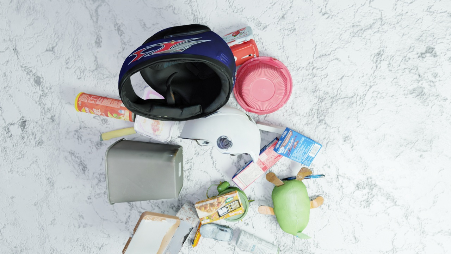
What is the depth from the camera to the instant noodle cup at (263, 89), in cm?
102.5
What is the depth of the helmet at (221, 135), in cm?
100.2
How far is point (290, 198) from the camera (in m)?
1.03
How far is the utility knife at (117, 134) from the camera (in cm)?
116.3
